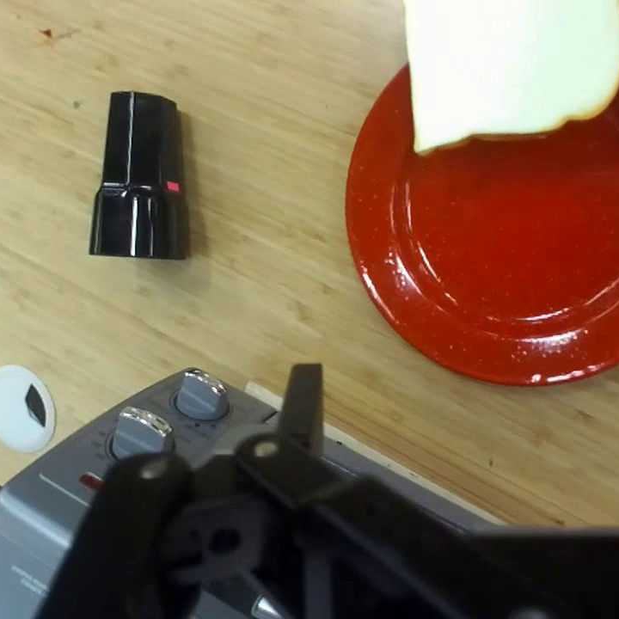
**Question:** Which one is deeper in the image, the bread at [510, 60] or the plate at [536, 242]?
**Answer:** plate

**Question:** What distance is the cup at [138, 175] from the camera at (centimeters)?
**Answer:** 49.7

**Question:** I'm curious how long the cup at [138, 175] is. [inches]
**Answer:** 5.1

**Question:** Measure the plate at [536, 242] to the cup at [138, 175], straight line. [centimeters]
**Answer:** 31.1

